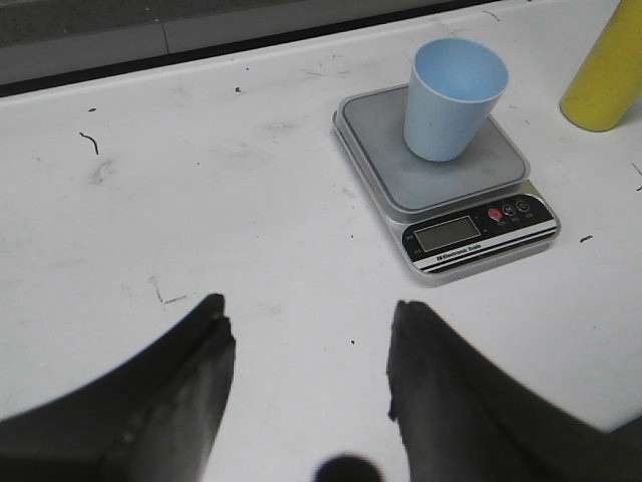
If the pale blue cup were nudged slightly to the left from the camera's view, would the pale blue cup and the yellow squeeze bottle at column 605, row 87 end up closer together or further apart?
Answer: Further apart.
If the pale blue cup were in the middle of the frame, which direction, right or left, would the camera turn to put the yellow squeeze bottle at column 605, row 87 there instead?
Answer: Right.
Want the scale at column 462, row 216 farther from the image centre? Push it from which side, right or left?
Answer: Left.
